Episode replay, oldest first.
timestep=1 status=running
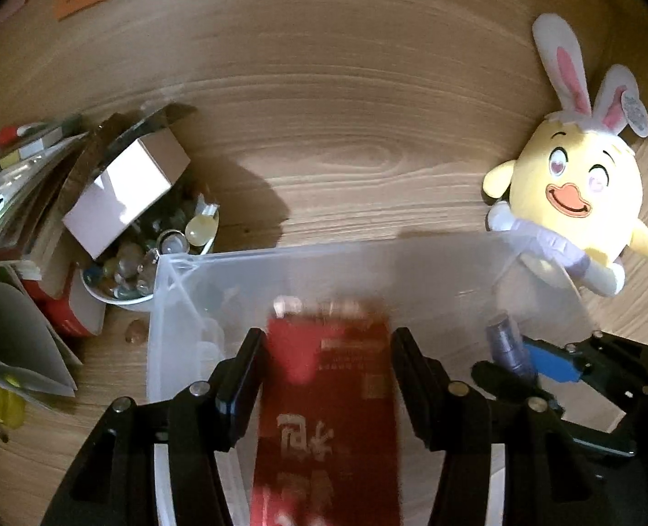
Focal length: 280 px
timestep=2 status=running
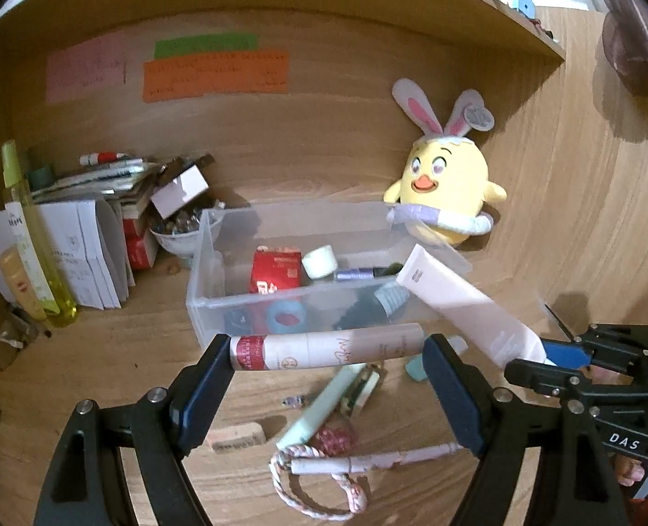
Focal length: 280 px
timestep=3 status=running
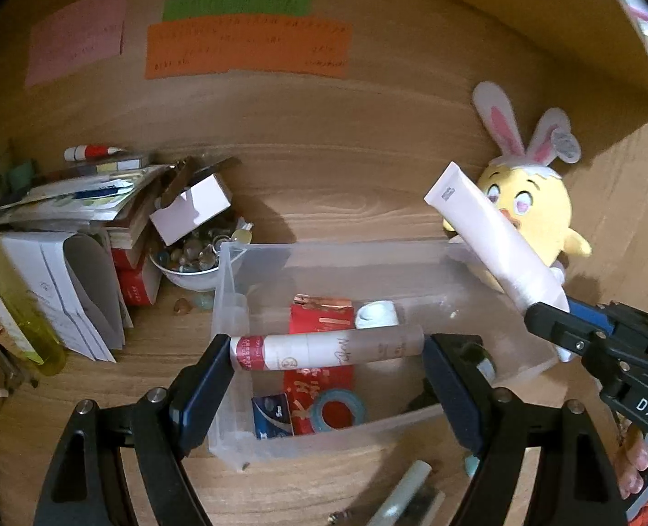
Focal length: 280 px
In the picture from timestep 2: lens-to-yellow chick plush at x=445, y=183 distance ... 36 centimetres
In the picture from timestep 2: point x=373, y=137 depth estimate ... 43 centimetres
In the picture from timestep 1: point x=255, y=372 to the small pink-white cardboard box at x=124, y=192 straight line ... 11 centimetres
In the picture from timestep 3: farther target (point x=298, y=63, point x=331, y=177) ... point x=331, y=177
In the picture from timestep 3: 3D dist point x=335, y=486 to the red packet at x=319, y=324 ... 13 centimetres
